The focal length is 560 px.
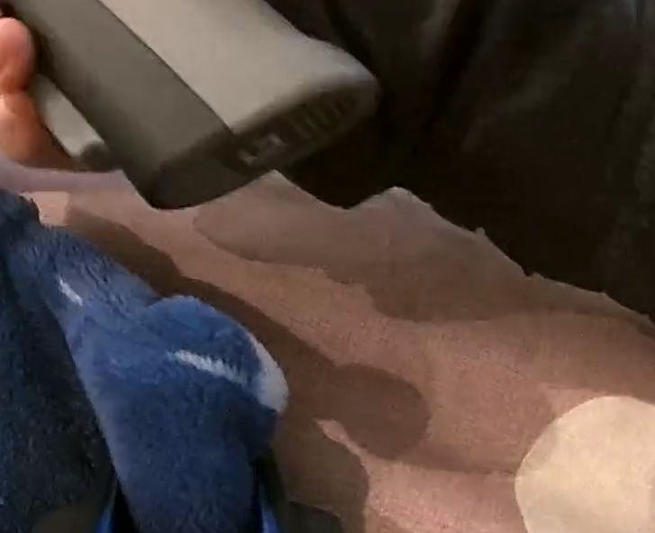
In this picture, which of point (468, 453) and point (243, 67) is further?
point (468, 453)

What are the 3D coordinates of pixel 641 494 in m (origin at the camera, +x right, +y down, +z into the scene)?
(0.085, 0.054, 0.118)

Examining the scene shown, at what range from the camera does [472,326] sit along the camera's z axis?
0.151 metres

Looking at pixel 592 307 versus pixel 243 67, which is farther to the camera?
pixel 592 307

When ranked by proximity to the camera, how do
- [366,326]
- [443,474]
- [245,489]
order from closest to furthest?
1. [245,489]
2. [443,474]
3. [366,326]

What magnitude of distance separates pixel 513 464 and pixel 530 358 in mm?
33

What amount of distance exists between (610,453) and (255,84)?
0.403 ft

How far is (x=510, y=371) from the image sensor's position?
14.2 centimetres

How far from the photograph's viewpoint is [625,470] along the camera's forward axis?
0.123 metres

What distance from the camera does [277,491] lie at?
0.318ft

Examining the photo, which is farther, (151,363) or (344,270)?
(344,270)

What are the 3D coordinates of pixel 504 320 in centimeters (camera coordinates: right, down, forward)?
(5.1, 1.4, 15.3)

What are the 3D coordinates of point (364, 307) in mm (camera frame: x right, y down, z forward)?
(10, 11, 152)

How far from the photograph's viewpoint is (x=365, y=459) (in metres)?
0.123

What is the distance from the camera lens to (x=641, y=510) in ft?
0.377

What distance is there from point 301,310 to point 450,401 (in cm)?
4.6

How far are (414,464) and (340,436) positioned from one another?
0.019 m

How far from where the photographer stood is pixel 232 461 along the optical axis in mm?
99

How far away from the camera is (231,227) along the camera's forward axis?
0.168 meters

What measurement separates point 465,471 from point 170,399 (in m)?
0.071

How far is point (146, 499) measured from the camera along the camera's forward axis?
0.289 ft

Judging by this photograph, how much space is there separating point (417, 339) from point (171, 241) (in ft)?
0.256

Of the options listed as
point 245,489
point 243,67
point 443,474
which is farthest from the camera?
point 443,474
